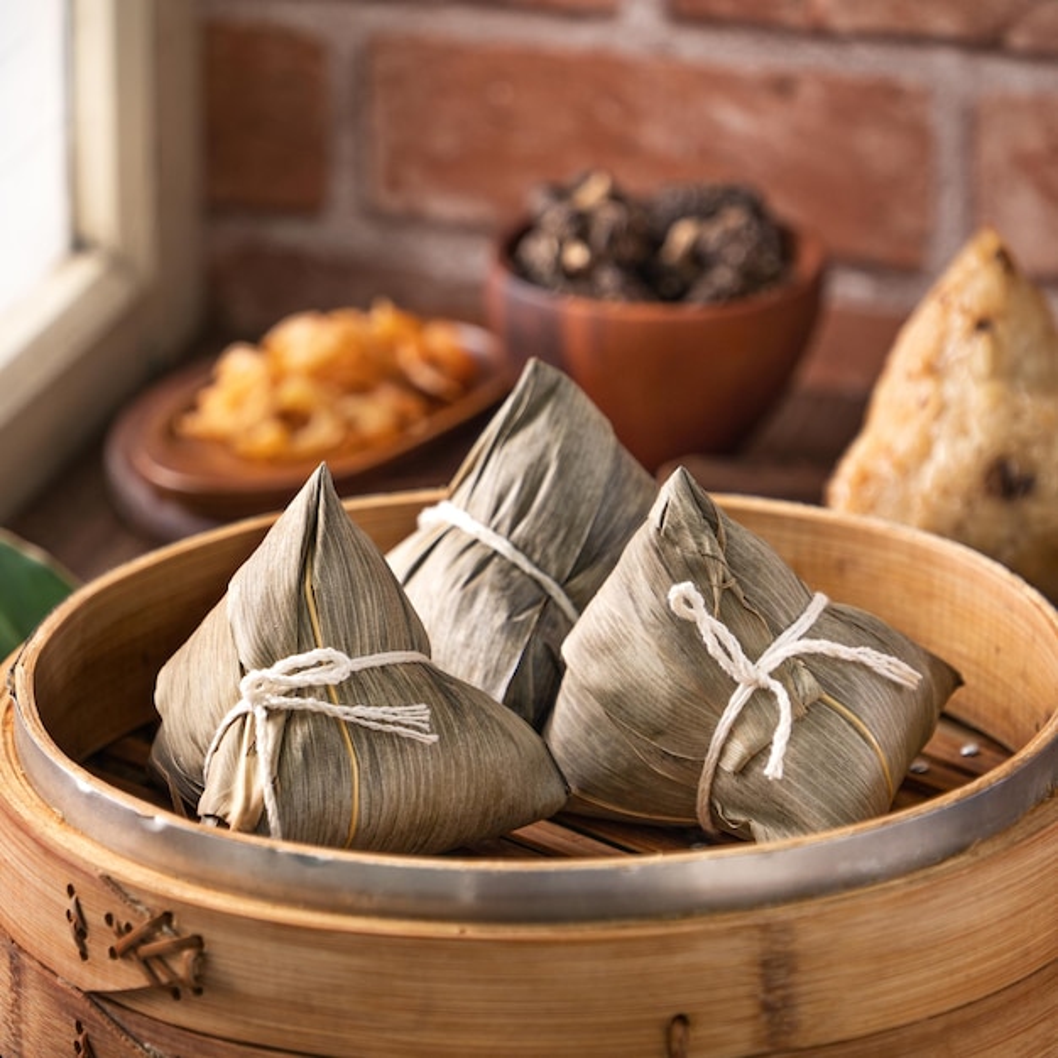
1. length the wooden plate at <259, 487> please
141 mm
2. Give me the longest visible dimension of the brown clay bowl at <665, 354>.
106 mm
3. The rice dumpling wrapped in leaves at <338, 707> — how wide is it in reality?
89 mm
4. Guess how far the brown clay bowl at <665, 354> is from the lens.
894 mm
5. Estimate how far from the lens the wooden plate at <259, 487> is.
891 mm
